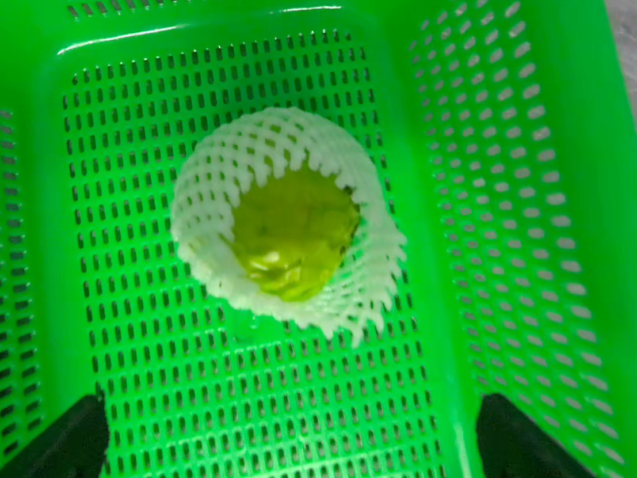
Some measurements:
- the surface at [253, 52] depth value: 8.1 inches.
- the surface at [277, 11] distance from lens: 8.0 inches.
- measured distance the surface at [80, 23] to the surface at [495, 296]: 9.3 inches.
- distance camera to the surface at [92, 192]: 7.6 inches.
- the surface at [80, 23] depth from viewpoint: 7.0 inches.
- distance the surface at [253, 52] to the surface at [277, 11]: 1.0 inches.
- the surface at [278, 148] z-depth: 5.2 inches.
